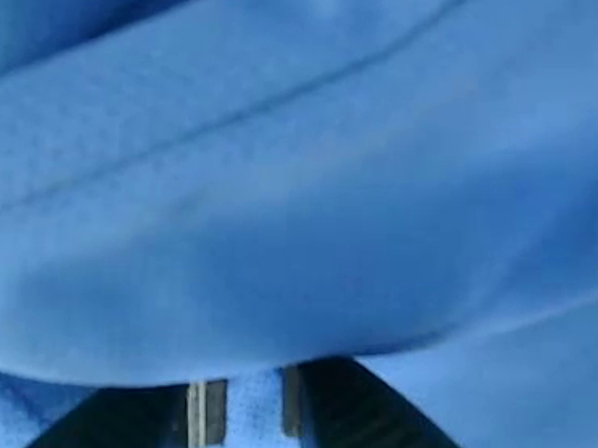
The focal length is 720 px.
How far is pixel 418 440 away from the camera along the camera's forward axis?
0.101m

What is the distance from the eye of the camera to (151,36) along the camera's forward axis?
86 millimetres

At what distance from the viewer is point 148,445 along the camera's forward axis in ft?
0.326

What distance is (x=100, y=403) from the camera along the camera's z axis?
0.107 meters

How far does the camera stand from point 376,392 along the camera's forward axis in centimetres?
11.3

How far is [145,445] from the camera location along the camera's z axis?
9.9 centimetres
